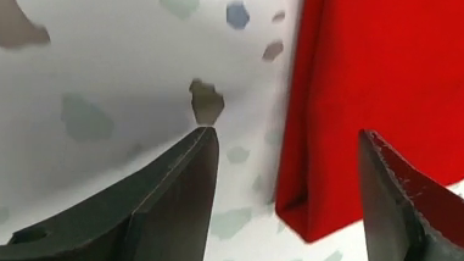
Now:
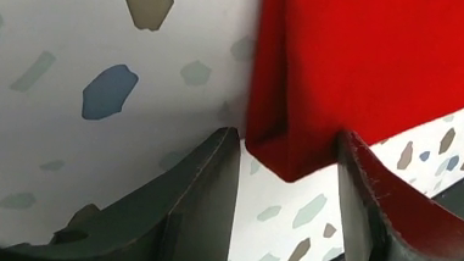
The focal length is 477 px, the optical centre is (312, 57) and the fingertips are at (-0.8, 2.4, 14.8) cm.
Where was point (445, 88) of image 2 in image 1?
[444, 162]
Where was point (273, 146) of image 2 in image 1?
[297, 212]
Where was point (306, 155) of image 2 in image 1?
[323, 217]
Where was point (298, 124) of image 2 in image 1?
[315, 195]
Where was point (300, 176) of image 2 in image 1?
[318, 236]
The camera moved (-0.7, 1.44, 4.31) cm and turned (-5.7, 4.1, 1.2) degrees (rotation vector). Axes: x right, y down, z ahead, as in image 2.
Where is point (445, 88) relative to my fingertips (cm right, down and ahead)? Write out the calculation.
Same point in image 1: (444, 162)
Lens distortion: small
Without the rotation = (444, 162) rotated by (5.7, -4.1, -1.2) degrees = (408, 109)
Shift in x = 408 − 445 = -37 px
Pixels from centre = 408 − 312 = 96 px
Depth = (focal length × move right − pixels from centre × move ahead) ÷ shift = (477 × (-0.7) − 96 × 4.31) ÷ (-37) = (-333.9 − 413.76) ÷ (-37) = -747.66 ÷ (-37) = 20.2 cm
Right of the camera = (x − centre x) × depth ÷ focal length = (445 − 312) × 20.2 ÷ 477 = 5.6 cm
Down from the camera = (y − centre y) × depth ÷ focal length = (88 − 57) × 20.2 ÷ 477 = 1.3 cm
From the fingertips = (right, down, depth) − fingertips = (5.6, 1.3, 20.2) − (-0.8, 2.4, 14.8) = (6.4, -1.1, 5.4) cm
Would closing now pinch that exact spot? no
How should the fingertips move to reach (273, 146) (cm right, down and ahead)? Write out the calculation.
Same point in image 1: (297, 212)
Lens distortion: small
Without the rotation = (297, 212) rotated by (5.7, -4.1, -1.2) degrees = (266, 162)
Shift in y = 162 − 146 = 16 px
Pixels from centre = 162 − 57 = 105 px
Depth = (focal length × move down − pixels from centre × move ahead) ÷ shift = (477 × 1.44 − 105 × 4.31) ÷ 16 = (686.88 − 452.55) ÷ 16 = 234.33 ÷ 16 = 14.6 cm
Right of the camera = (x − centre x) × depth ÷ focal length = (273 − 312) × 14.6 ÷ 477 = -1.2 cm
Down from the camera = (y − centre y) × depth ÷ focal length = (146 − 57) × 14.6 ÷ 477 = 2.7 cm
From the fingertips = (right, down, depth) − fingertips = (-1.2, 2.7, 14.6) − (-0.8, 2.4, 14.8) = (-0.4, 0.3, -0.2) cm
Would closing now pinch that exact spot? yes
